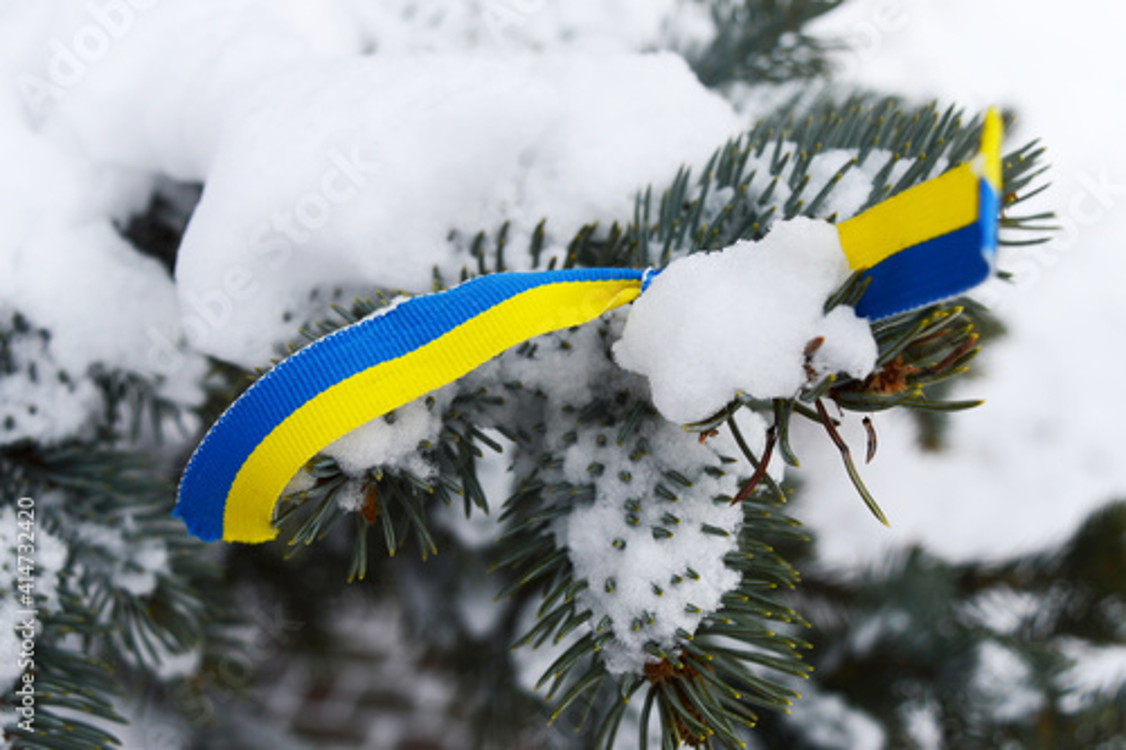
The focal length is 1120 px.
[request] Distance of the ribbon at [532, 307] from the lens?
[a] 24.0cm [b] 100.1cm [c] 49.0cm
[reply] [a]
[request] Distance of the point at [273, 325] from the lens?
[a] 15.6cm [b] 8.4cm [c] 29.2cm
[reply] [c]
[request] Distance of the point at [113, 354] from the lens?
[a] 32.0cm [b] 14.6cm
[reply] [a]
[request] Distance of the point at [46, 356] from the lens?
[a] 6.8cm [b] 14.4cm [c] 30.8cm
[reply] [c]
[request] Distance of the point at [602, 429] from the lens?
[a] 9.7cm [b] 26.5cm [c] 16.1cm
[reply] [b]
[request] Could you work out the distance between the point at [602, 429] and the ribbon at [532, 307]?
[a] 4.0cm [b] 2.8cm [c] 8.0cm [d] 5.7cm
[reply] [a]
